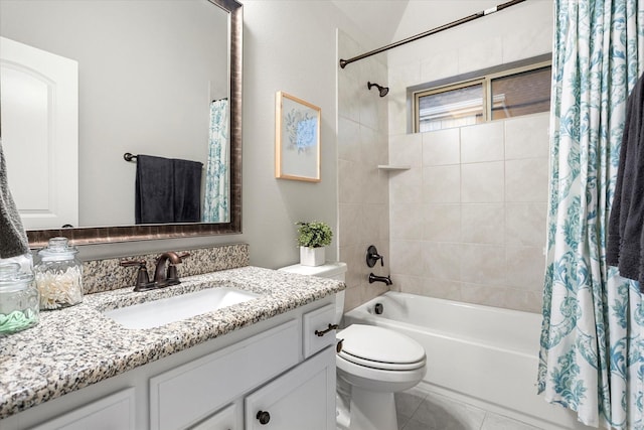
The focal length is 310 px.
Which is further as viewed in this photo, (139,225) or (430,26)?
(430,26)

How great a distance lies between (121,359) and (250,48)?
1399 millimetres

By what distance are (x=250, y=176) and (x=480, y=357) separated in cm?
159

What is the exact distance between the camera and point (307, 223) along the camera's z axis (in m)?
1.82

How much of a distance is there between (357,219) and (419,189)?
26.0 inches

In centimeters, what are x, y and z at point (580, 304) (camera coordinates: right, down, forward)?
(109, 38, 133)

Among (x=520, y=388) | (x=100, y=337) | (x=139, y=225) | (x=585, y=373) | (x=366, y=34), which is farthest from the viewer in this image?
(x=366, y=34)

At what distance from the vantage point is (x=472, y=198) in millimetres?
2363

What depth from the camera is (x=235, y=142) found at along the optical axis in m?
1.40

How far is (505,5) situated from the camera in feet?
5.18

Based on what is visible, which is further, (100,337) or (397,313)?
(397,313)

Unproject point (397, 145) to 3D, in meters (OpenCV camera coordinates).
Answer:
(0.65, -0.60, 2.69)

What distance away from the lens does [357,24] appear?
2.29m

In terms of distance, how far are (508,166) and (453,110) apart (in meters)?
0.66

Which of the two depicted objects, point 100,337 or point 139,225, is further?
point 139,225

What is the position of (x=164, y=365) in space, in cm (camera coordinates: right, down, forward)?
(-32, 30, 63)

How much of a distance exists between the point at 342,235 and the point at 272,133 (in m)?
0.85

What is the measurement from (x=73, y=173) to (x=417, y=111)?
249cm

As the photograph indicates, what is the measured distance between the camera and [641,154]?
1.07m

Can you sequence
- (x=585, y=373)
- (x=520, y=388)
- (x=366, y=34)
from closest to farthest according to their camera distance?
(x=585, y=373)
(x=520, y=388)
(x=366, y=34)

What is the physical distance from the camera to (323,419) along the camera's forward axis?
105cm

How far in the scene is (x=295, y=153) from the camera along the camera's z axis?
67.4 inches

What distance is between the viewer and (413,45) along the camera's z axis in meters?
2.58
